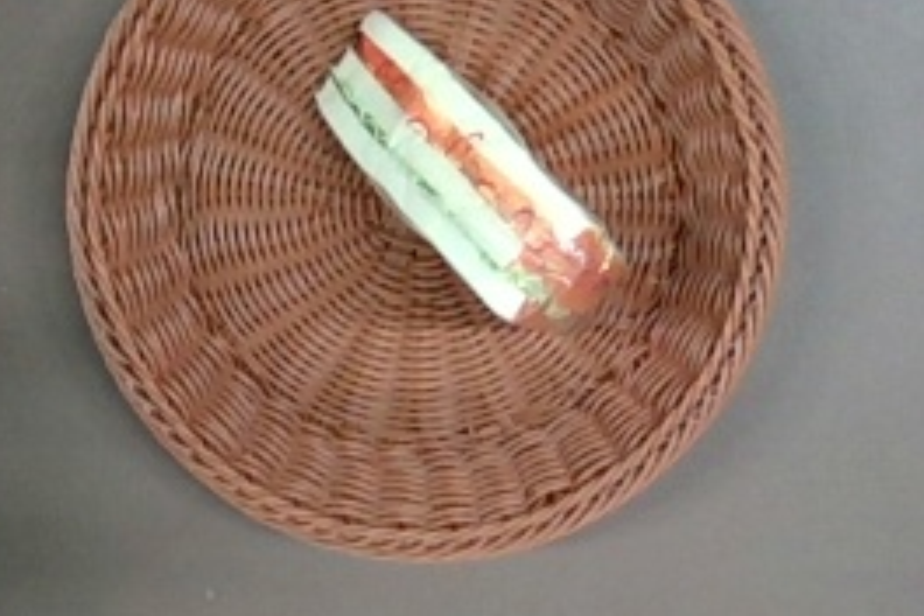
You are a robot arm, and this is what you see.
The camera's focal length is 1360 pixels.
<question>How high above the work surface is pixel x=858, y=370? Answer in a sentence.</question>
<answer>Relative to the work surface, the height of pixel x=858, y=370 is 0.000 m.</answer>
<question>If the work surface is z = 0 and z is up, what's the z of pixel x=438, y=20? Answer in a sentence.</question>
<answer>Measured up from the work surface, pixel x=438, y=20 is at 0.016 m.</answer>
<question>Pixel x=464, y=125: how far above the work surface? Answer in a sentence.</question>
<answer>Measured up from the work surface, pixel x=464, y=125 is at 0.088 m.</answer>
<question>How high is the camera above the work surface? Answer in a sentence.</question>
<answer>The camera is 0.616 m above the work surface.</answer>
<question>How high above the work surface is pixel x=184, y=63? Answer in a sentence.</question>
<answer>Pixel x=184, y=63 is 0.030 m above the work surface.</answer>
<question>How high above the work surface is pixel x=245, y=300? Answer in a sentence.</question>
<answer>Pixel x=245, y=300 is 0.016 m above the work surface.</answer>
